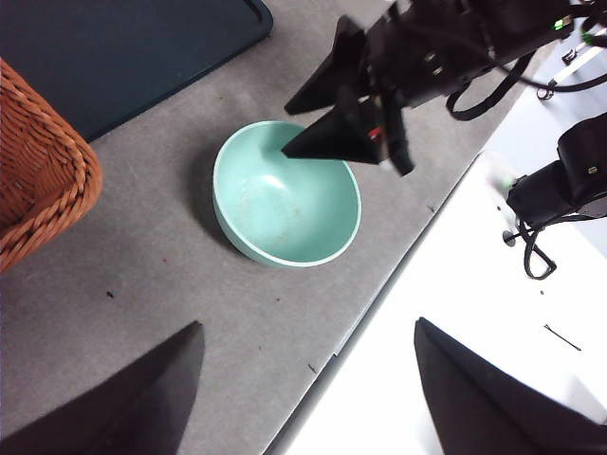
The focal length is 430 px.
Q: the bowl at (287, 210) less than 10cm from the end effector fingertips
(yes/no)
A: No
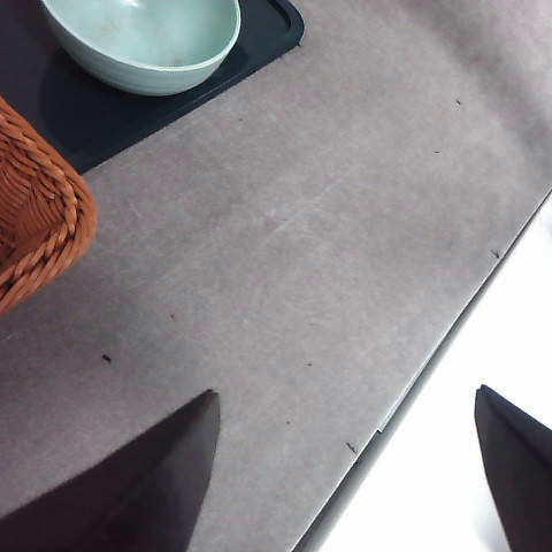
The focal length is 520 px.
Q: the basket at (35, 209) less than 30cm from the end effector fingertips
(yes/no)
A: Yes
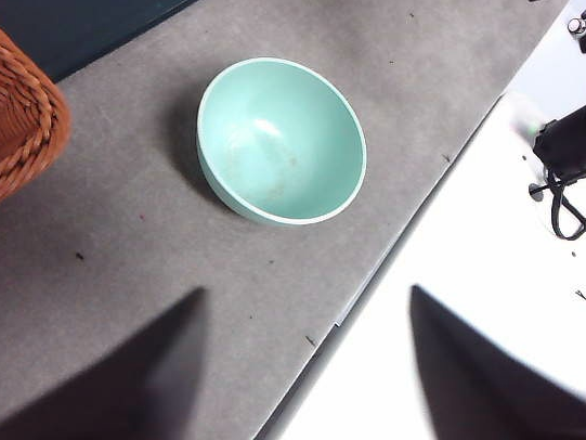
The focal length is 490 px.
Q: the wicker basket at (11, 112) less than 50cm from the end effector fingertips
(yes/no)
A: Yes
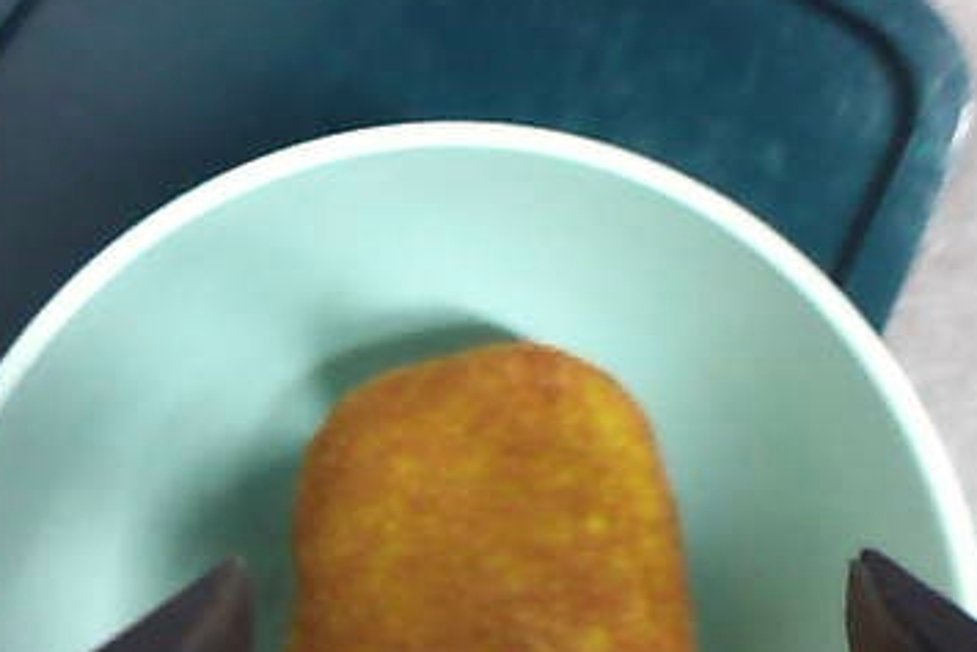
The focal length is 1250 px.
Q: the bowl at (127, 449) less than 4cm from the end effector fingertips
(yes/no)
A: No
